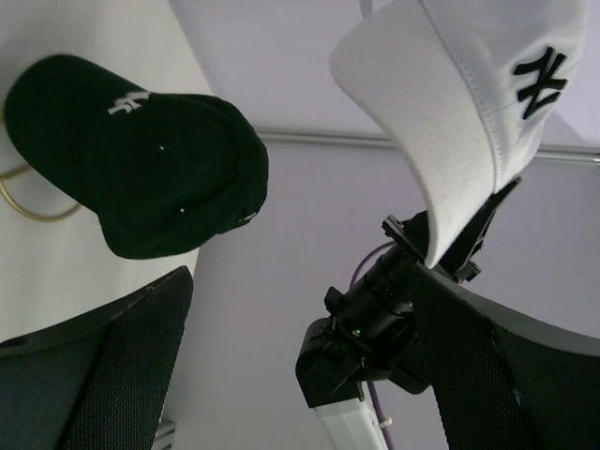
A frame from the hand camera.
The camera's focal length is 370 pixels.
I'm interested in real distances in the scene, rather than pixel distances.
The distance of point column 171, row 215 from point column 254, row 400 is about 0.63 meters.
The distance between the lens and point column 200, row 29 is 0.68 meters.
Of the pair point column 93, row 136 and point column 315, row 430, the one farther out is point column 315, row 430.
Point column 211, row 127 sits 0.33 meters from the camera.
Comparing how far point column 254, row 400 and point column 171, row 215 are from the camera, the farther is point column 254, row 400.
